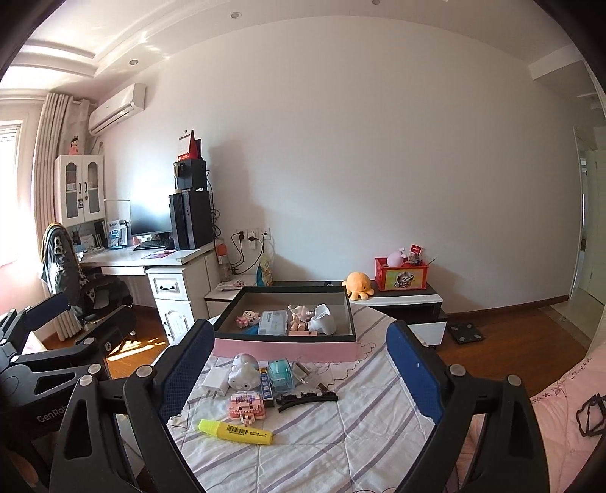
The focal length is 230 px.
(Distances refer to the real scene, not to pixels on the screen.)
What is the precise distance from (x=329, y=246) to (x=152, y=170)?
1.612 metres

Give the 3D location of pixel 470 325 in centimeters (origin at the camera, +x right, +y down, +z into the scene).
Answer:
(138.0, 53.0, 144.7)

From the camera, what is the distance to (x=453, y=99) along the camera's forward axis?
46.61 inches

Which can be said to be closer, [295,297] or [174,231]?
[295,297]

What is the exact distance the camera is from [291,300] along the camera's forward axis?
621 mm

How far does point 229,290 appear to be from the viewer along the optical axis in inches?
56.49

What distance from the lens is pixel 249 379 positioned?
0.326 m

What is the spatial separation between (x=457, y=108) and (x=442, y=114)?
0.599 feet

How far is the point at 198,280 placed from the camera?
1329mm

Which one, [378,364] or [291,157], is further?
[291,157]

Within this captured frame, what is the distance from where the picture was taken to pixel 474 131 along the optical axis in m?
1.217

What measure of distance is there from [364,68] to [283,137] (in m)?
0.837

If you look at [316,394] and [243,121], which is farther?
[243,121]

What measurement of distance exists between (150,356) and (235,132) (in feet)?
5.782

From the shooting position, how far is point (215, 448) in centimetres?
21.5

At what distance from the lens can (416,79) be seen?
119.5 centimetres

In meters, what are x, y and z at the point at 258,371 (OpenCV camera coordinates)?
(-0.069, 0.188, 0.361)
